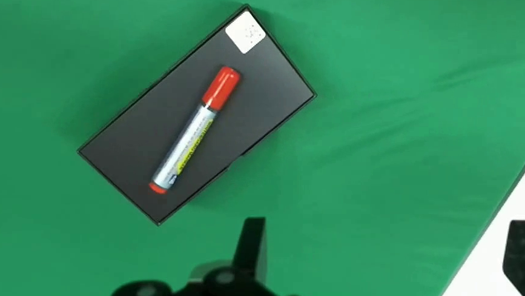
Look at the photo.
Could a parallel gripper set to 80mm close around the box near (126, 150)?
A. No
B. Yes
A
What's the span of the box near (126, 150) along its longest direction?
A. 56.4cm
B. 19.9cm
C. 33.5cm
B
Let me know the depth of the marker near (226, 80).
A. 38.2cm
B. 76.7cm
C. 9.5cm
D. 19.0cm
A
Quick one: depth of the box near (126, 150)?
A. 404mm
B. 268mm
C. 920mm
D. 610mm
A
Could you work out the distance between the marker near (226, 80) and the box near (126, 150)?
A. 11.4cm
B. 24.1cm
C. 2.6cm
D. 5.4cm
A
